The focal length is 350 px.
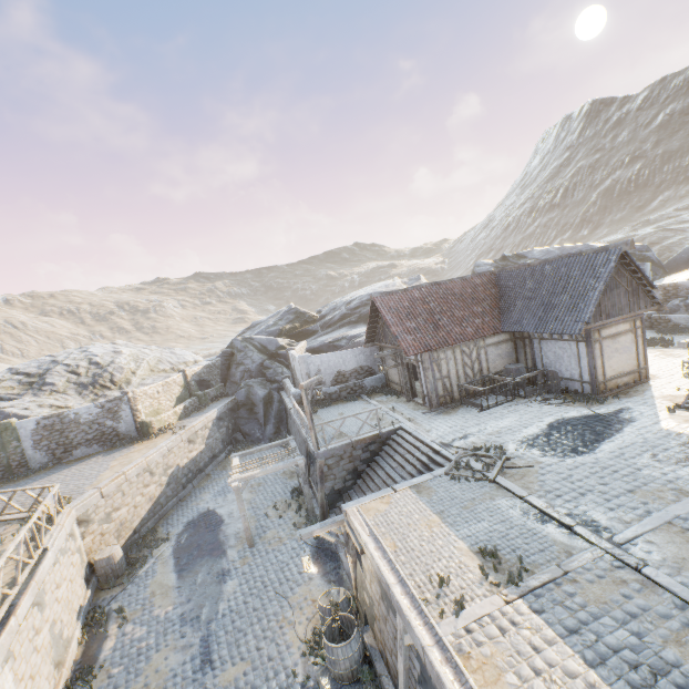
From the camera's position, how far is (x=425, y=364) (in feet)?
55.3

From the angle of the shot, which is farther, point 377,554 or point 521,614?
point 377,554

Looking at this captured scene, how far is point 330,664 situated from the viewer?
8796 mm

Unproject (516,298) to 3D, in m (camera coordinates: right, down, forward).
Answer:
(8.77, -2.32, 17.98)

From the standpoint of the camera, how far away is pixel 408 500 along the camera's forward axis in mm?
10394

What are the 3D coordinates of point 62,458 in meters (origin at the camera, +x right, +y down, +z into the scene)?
(-16.74, 6.77, 21.18)

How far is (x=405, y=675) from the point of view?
7296mm

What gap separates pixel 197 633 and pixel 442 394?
13027 millimetres

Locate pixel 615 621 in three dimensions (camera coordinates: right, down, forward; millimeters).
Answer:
(4487, 4603, 5794)

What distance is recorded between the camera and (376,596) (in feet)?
29.7

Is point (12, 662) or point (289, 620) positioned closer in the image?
point (12, 662)

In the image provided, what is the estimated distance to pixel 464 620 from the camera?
6348mm

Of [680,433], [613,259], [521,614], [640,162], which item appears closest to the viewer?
[521,614]

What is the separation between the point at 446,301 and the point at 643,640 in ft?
49.9

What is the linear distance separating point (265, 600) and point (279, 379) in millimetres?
17963

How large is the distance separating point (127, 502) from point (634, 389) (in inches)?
922

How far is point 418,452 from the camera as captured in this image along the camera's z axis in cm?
1393

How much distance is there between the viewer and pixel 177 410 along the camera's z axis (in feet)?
84.2

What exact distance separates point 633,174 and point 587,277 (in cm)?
9173

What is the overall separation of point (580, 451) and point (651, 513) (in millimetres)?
3146

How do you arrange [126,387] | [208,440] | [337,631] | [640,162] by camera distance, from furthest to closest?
[640,162] > [126,387] > [208,440] > [337,631]

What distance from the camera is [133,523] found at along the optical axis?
56.4 feet

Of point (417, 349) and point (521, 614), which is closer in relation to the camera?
point (521, 614)
